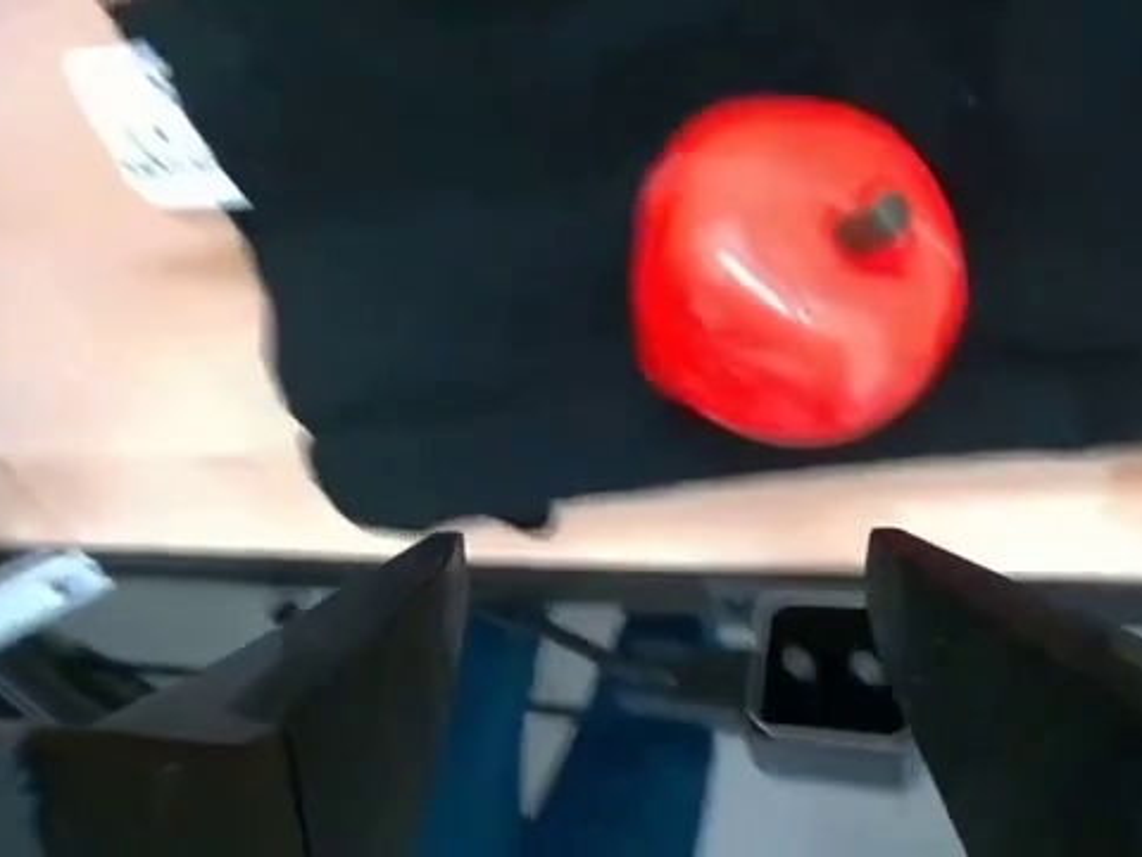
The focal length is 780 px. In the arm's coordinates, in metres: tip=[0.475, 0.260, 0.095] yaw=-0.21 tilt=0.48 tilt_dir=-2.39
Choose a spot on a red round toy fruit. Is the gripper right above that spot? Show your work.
Red round toy fruit: at (795, 274)
Going straight down, the gripper lands at: (722, 405)
Offset right in the image ≈ 0.008 m
Offset up in the image ≈ 0.025 m
Image right, in the arm's axes = (cos(yaw), sin(yaw)) = (cos(-0.21), sin(-0.21)) = (0.978, -0.208)
Image up, in the arm's axes = (-sin(yaw), cos(yaw)) = (0.208, 0.978)
Move = offset right · image right + offset up · image up = 0.008 · (0.978, -0.208) + 0.025 · (0.208, 0.978) = (0.013, 0.023) m
Target = tip + move = (0.475, 0.260) + (0.013, 0.023) = (0.488, 0.283) m
Length of the move = √(0.013² + 0.023²) = 0.026 m
Lined up (within 0.02 m)? 0.026 ≥ 0.02, so no
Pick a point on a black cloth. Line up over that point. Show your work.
Black cloth: at (436, 132)
Going straight down, the gripper lands at: (722, 405)
Offset right in the image ≈ -0.070 m
Offset up in the image ≈ 0.025 m
Image right, in the arm's axes = (cos(yaw), sin(yaw)) = (cos(-0.21), sin(-0.21)) = (0.978, -0.208)
Image up, in the arm's axes = (-sin(yaw), cos(yaw)) = (0.208, 0.978)
Move = offset right · image right + offset up · image up = -0.070 · (0.978, -0.208) + 0.025 · (0.208, 0.978) = (-0.063, 0.039) m
Target = tip + move = (0.475, 0.260) + (-0.063, 0.039) = (0.412, 0.299) m
Length of the move = √((-0.063)² + 0.039²) = 0.074 m
Lined up already (within 0.02 m)? 0.074 ≥ 0.02, so no
